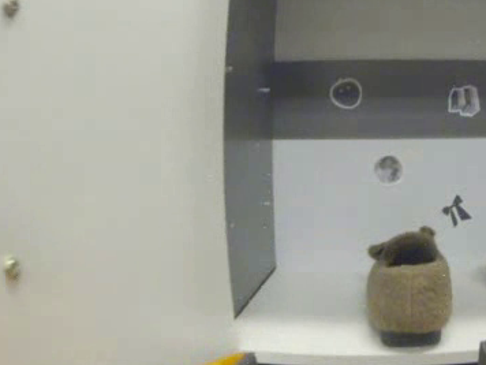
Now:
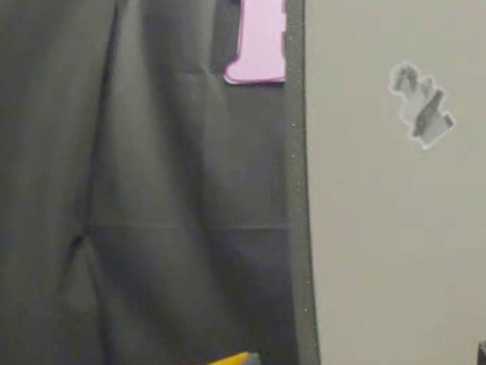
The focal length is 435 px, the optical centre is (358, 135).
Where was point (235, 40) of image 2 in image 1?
out of view
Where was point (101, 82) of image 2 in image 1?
hidden
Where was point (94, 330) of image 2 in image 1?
hidden
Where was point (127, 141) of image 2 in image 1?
hidden
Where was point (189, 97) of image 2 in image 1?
hidden
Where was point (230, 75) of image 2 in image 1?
hidden
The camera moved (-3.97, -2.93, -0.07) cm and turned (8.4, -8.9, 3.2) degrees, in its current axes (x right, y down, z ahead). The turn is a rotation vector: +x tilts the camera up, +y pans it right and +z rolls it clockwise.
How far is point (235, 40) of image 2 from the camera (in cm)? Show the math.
Match in image 1: out of view, so can't triangulate
Depth by eye ≈ 105.3 cm
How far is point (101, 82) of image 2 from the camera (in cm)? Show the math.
Match in image 1: hidden, so can't triangulate
Depth by eye ≈ 98.9 cm
